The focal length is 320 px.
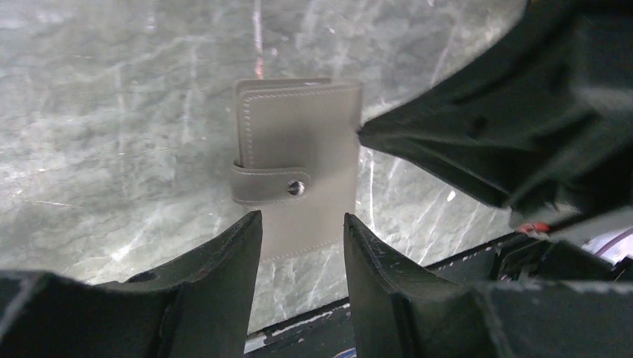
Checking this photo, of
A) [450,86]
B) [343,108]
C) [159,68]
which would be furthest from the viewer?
[343,108]

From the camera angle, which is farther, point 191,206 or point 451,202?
point 451,202

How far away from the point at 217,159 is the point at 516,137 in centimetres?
14.1

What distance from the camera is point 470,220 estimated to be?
31.8cm

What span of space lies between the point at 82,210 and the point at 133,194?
0.02m

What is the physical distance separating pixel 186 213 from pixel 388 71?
15.2cm

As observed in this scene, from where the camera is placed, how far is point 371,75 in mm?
203

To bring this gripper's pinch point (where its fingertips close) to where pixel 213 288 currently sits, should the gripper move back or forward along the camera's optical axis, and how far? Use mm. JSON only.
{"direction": "back", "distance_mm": 69}

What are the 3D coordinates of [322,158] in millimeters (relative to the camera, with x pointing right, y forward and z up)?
(4, 184, 13)

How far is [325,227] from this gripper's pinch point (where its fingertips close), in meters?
0.06

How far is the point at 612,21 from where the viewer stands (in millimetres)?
68

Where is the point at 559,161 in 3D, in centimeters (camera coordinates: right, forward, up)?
(6.9, 9.1, 0.6)

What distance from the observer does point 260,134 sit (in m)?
0.16

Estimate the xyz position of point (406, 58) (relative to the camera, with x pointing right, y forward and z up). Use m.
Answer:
(0.060, 0.211, 0.081)

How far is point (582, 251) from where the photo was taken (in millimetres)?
376

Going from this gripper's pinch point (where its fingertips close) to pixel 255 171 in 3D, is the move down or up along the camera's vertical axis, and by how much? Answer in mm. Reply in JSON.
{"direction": "up", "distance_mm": 22}

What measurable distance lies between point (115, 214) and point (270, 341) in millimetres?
154

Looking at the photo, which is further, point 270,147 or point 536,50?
point 270,147

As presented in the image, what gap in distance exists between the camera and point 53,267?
159mm

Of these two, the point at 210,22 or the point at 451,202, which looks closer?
the point at 210,22

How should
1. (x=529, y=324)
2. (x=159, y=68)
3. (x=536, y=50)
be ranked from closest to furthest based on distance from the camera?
(x=529, y=324) < (x=536, y=50) < (x=159, y=68)

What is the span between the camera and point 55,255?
158 millimetres

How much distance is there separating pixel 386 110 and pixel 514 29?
0.12 metres

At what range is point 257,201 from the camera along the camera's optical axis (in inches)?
6.81

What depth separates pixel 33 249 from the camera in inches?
6.00

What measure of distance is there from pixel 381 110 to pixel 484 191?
91mm

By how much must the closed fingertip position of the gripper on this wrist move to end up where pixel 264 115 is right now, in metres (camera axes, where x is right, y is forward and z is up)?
(-0.019, 0.009, 0.049)
